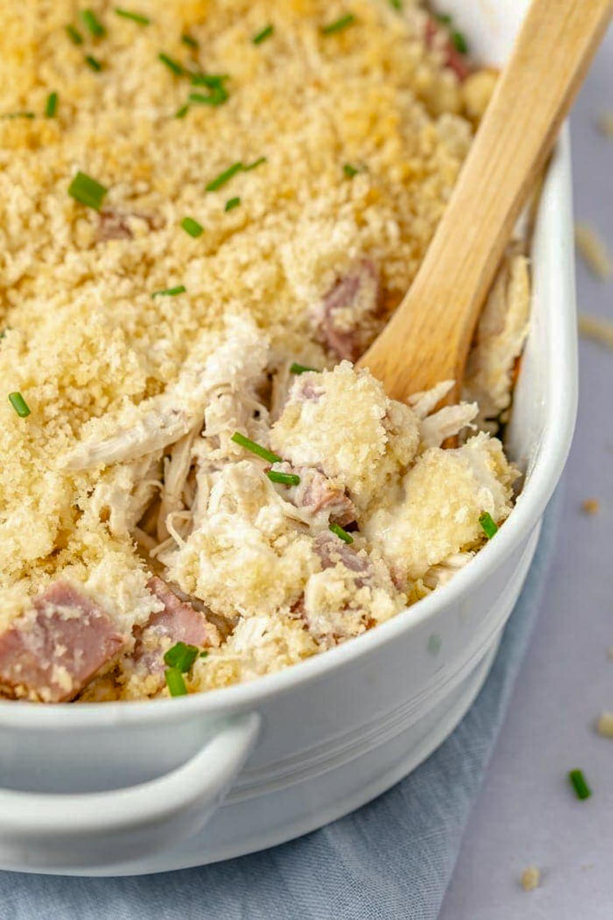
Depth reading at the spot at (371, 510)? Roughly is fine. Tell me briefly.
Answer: Maybe 31 cm.
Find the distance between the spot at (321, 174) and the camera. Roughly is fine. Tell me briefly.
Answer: Estimated at 36 cm.
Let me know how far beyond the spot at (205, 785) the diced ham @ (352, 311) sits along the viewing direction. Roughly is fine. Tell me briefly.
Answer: Just about 8 cm.
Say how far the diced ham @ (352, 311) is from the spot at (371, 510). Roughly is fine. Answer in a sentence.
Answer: The distance is about 5 cm.
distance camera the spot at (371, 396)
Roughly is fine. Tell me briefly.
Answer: 31 cm, roughly.
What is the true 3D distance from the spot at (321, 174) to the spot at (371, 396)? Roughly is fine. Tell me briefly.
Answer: Estimated: 7 cm.
